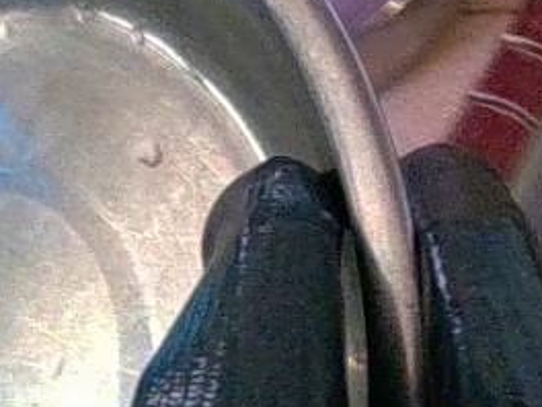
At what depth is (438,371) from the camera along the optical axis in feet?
0.22

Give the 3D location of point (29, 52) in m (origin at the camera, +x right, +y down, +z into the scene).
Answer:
(-0.043, -0.027, 0.147)

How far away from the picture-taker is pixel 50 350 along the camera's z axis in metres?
0.13

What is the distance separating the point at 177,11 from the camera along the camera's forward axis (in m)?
0.12

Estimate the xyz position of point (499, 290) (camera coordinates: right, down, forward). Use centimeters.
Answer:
(1.8, 0.7, 6.6)

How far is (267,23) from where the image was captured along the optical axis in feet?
0.30

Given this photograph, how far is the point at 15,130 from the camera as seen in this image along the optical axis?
0.487ft

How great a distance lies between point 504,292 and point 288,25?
0.119 feet

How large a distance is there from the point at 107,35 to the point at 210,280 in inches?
3.11

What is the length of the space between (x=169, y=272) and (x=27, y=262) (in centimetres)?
3.0

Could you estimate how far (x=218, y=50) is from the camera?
0.394 feet

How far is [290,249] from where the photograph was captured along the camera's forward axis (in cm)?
7.1

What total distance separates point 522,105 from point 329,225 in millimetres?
146

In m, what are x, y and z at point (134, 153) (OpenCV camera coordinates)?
(-0.022, -0.008, 0.135)

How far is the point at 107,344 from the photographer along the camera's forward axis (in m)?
0.13

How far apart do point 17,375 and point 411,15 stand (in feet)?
0.46

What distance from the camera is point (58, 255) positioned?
0.14m

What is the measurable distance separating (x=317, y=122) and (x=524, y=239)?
26mm
